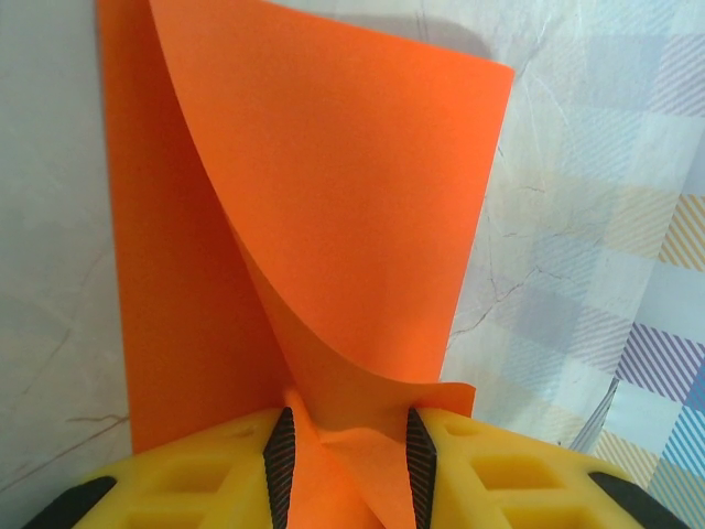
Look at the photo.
Operator: Is the point at (253, 414) less than 5.9 centimetres away from where the picture was taken?
Robot: no
Operator: What distance is the point at (314, 170) from the camera at, in centimeters? A rough figure will do. Tell me briefly.
Robot: The camera is 8 centimetres from the point at (314, 170).
Operator: dist the point at (491, 473) to the point at (253, 414), in centimeters? A rough figure will do. Tell me briefly.
Robot: That's roughly 4 centimetres.
Operator: Farther one, the point at (499, 126) or the point at (491, 473)? Tell me briefly.
Robot: The point at (499, 126), it's more distant.
Operator: Measure the point at (281, 240) to the point at (332, 344), straight line. Report lengths in centimeters. A rough figure will do. Tell me briefly.
Robot: roughly 3 centimetres
Operator: Tell me if the point at (332, 344) is beyond 20 centimetres from the camera.
Robot: no
Operator: For this image, determine the depth of the point at (290, 459). Report lengths in centimeters. A rough figure will do. Tell me briefly.
Robot: The depth is 9 centimetres.
